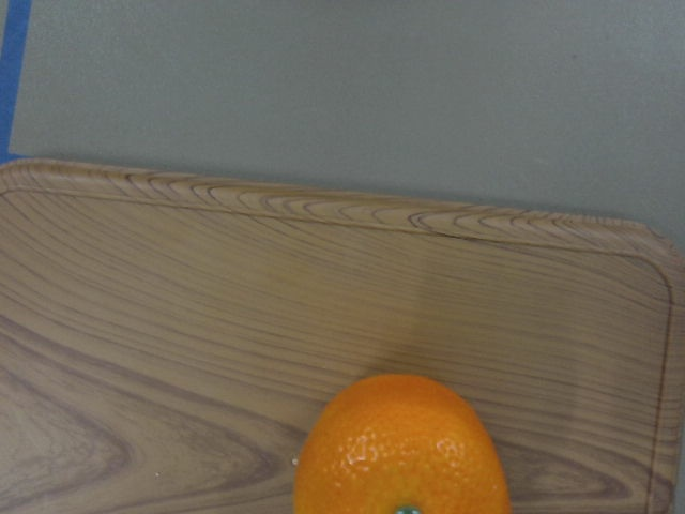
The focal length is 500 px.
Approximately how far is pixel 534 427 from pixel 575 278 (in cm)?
6.0

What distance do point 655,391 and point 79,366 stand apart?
0.751ft

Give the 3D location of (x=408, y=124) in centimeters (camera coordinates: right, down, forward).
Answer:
(2.8, -5.7, 21.1)

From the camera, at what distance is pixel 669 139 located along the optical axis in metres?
0.210

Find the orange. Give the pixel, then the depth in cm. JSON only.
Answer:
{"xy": [401, 450], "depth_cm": 15.1}

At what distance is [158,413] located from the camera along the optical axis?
200mm

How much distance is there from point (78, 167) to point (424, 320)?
15.3 cm

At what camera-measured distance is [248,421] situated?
0.199m

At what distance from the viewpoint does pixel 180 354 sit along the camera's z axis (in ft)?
0.655

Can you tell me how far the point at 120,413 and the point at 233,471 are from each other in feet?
0.169

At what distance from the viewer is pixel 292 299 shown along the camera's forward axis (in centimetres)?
19.7

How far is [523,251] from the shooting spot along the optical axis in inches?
7.70

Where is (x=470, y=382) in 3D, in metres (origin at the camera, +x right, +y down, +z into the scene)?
(0.050, 0.048, 0.194)

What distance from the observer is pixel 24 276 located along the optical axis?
20.0 centimetres

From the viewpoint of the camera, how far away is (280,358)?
198 millimetres
